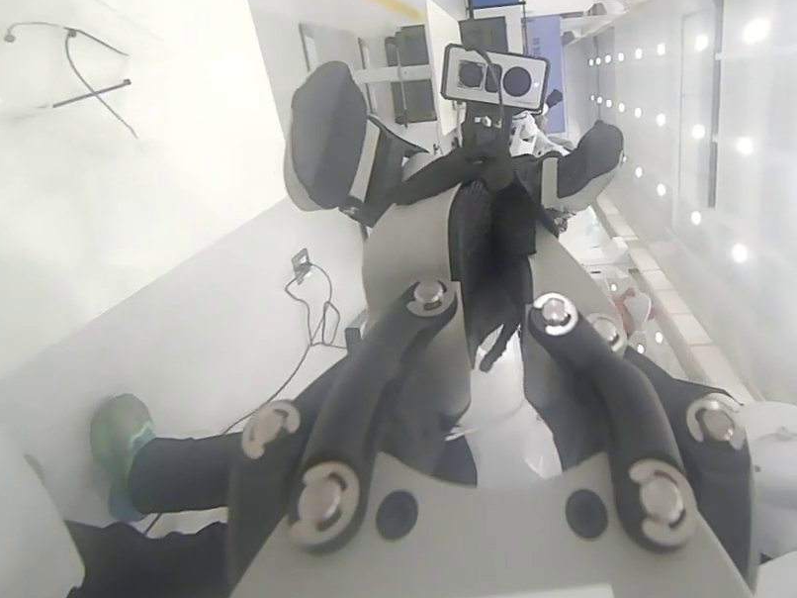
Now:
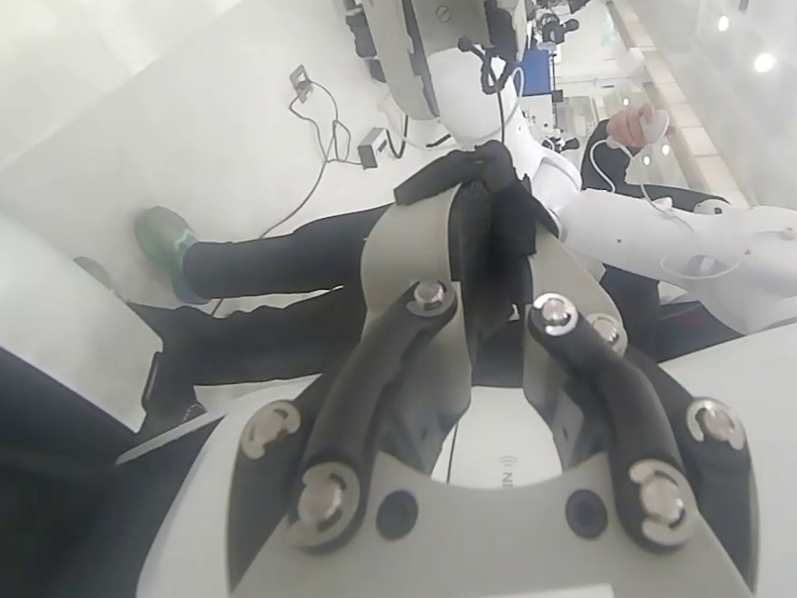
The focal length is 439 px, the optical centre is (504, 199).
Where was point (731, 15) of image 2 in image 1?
[702, 210]
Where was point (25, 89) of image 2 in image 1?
[88, 276]
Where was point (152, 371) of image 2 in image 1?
out of view
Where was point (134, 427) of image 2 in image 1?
out of view
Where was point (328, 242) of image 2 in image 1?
hidden
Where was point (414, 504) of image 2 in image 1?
on the gripper
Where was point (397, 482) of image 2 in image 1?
on the gripper
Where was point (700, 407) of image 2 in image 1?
on the gripper
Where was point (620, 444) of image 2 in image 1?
on the gripper
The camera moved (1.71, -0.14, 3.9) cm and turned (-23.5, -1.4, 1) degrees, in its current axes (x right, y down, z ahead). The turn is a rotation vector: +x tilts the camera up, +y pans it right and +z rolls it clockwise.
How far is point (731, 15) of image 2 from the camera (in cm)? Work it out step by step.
Same point in image 1: (702, 210)
Lens distortion: small
With the camera's turn undone = (702, 210) rotated by (23.5, 1.4, -1) degrees = (730, 16)
Shift in x = 730 - 731 = -1 px, too small to triangulate
Depth ~ 563.5 cm
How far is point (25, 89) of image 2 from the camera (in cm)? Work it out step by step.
Same point in image 1: (88, 276)
Lens distortion: small
With the camera's turn undone = (88, 276) rotated by (23.5, 1.4, -1) degrees = (104, 101)
Shift in x = 104 - 25 = 79 px
Pixels from centre = 104 - 504 = -400 px
Depth = (focal length * move right - pixels from centre * move ahead) / shift = (439 * 1.71 - (-400) * 3.9) / 79 = (750.69 - (-1560)) / 79 = 2310.69 / 79 = 29.2 cm
